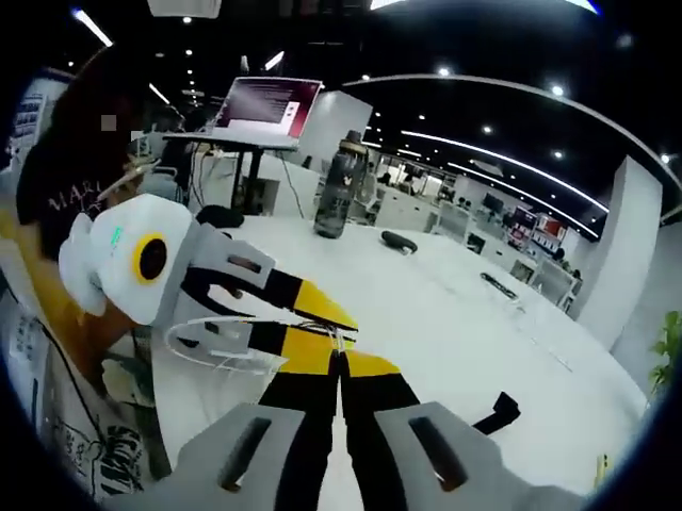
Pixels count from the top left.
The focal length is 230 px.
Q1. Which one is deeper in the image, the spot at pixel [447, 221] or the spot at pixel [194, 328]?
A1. the spot at pixel [447, 221]

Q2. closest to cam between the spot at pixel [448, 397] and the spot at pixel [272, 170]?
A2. the spot at pixel [448, 397]

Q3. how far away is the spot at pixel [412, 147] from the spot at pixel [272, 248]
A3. 570.7 centimeters

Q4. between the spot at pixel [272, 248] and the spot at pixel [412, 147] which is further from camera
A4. the spot at pixel [412, 147]

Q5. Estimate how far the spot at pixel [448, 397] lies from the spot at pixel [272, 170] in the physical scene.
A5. 220.6 centimeters

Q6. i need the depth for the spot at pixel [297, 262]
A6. 36.2 centimeters

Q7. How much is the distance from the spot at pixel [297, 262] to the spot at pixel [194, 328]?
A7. 24.8 centimeters

